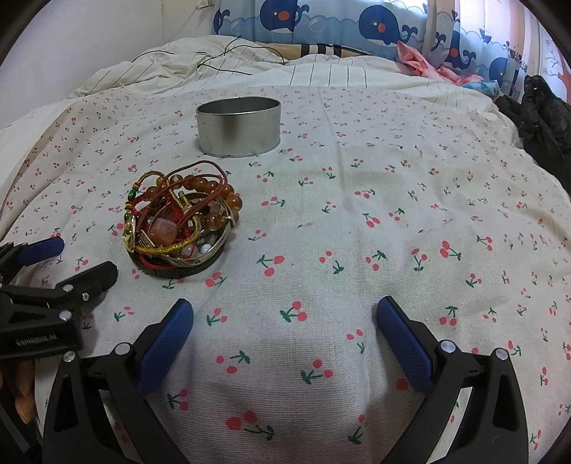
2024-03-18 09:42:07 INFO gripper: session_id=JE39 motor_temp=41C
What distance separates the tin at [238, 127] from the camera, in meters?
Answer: 0.199 meters
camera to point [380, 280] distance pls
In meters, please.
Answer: 0.111 meters
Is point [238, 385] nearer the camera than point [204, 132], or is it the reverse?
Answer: point [238, 385]
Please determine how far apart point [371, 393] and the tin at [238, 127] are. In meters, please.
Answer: 0.228 meters
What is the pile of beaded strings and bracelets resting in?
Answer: The beaded strings and bracelets are in a round, shiny bowl-like dish.
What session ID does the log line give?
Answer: The session ID is JE39.
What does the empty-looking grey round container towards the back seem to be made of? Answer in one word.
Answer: Metal
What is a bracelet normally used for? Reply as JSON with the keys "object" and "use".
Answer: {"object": "bracelet", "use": "worn around the wrist as jewellery"}
